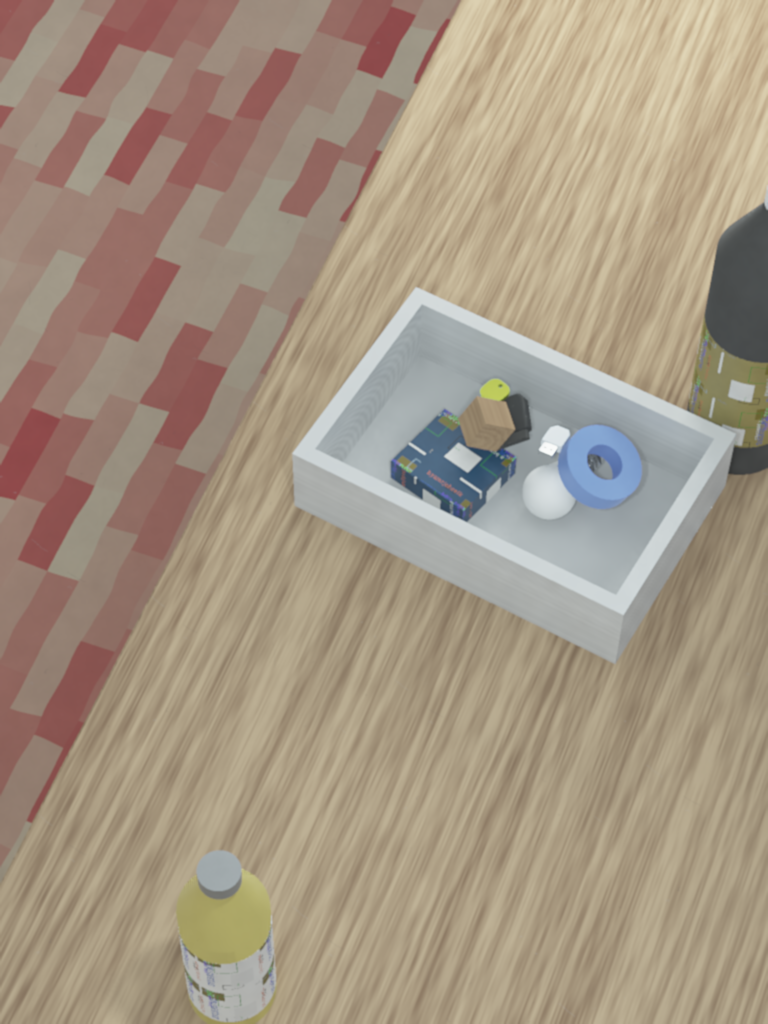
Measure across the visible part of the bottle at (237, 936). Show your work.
True size ≈ 6.4 cm
Edges: (180, 941), (272, 934)
Size in pixels = √((272 - 180)² + (941 - 934)²) = 92 px
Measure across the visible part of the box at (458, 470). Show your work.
True size ≈ 8.2 cm
Edges: (413, 439), (493, 495)
Size in pixels = √((493 - 413)² + (495 - 439)²) = 98 px
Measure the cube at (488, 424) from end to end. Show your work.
True size ≈ 4.9 cm
Edges: (458, 418), (514, 429)
Size in pixels = √((514 - 458)² + (429 - 418)²) = 57 px
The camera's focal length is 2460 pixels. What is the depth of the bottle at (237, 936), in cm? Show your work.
Distance from the camera = focal length × true size / size in pixels = 2460 × 6.4 / 92 = 171.1 cm
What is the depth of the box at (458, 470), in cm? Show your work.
Distance from the camera = focal length × true size / size in pixels = 2460 × 8.2 / 98 = 205.8 cm
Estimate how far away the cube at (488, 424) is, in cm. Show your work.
Distance from the camera = focal length × true size / size in pixels = 2460 × 4.9 / 57 = 211.5 cm
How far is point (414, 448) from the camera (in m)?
2.044
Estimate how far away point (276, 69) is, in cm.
359.0
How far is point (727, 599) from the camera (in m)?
1.997
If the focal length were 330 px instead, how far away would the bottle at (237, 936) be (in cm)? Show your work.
Distance from the camera = focal length × true size / size in pixels = 330 × 6.4 / 92 = 23.0 cm
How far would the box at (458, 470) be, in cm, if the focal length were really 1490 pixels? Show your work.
Distance from the camera = focal length × true size / size in pixels = 1490 × 8.2 / 98 = 124.7 cm
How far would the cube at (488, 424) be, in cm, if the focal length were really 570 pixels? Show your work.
Distance from the camera = focal length × true size / size in pixels = 570 × 4.9 / 57 = 49.0 cm
